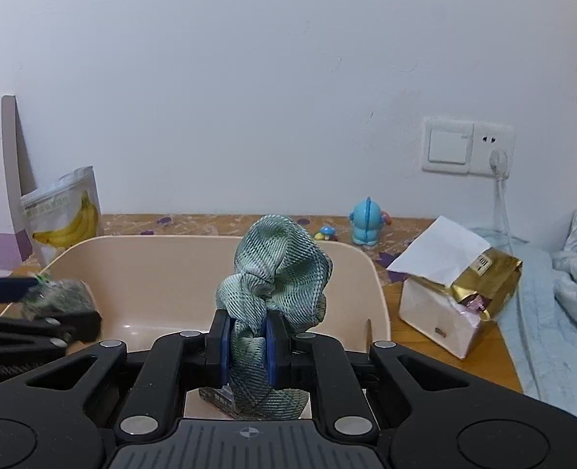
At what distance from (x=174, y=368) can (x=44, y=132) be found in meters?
0.737

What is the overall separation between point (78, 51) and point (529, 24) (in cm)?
78.7

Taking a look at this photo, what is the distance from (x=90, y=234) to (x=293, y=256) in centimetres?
44.8

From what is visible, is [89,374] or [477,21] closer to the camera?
[89,374]

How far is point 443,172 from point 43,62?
76.3cm

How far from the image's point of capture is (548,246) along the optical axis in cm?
60.7

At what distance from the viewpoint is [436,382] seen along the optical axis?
7.6 centimetres

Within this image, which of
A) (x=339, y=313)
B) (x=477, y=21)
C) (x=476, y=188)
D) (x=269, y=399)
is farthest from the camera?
(x=476, y=188)

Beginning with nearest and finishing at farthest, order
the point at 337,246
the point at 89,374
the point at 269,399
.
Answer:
the point at 89,374
the point at 269,399
the point at 337,246

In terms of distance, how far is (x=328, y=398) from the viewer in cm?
6.7

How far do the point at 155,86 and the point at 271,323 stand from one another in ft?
1.821

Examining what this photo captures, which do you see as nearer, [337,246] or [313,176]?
[337,246]

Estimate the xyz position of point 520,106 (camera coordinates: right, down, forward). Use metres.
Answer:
(0.401, -0.214, 0.499)

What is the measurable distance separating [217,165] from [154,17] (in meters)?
0.282

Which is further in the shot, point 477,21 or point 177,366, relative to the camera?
point 477,21

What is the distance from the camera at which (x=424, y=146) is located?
55.3 cm

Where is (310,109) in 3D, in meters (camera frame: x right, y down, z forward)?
(0.037, -0.196, 0.548)

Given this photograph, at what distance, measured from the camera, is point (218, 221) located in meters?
0.625

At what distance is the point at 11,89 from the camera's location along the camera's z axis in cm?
54.8

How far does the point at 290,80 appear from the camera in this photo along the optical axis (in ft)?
1.733

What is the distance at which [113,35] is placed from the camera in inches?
19.73

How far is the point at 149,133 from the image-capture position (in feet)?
1.924

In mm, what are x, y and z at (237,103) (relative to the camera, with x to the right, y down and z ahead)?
(-78, -210, 552)
